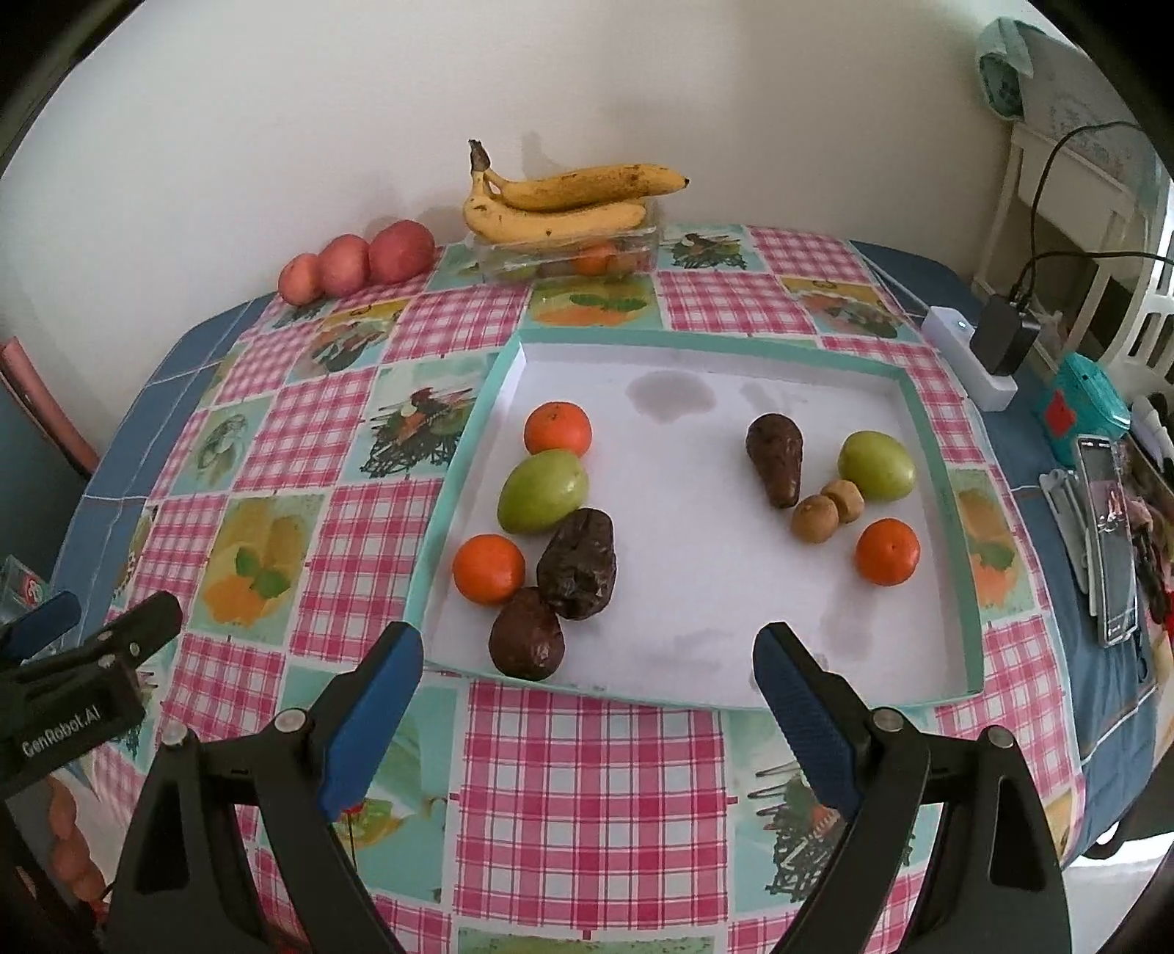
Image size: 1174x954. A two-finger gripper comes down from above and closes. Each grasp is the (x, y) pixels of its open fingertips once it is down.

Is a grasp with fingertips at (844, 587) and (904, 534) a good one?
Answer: Yes

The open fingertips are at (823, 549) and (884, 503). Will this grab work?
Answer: No

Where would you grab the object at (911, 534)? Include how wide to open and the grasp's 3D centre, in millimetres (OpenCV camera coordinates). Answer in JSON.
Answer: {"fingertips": [[845, 525], [910, 600]], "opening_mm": 58, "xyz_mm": [162, 32, 209]}

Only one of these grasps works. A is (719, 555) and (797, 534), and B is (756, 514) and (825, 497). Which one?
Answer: B

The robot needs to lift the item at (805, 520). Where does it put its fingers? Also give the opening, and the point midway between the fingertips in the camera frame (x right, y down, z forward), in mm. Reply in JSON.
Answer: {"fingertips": [[746, 492], [812, 476]], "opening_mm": 45, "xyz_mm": [113, -12, 243]}

